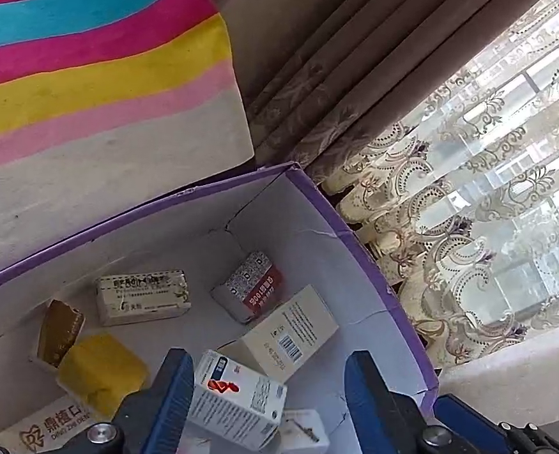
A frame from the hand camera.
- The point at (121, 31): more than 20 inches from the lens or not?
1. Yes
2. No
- 2.
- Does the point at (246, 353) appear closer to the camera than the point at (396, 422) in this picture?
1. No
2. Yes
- 1.
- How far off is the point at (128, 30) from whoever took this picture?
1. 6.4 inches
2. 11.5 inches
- 2.
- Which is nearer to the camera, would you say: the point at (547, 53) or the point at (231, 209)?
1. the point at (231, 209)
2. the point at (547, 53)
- 1.
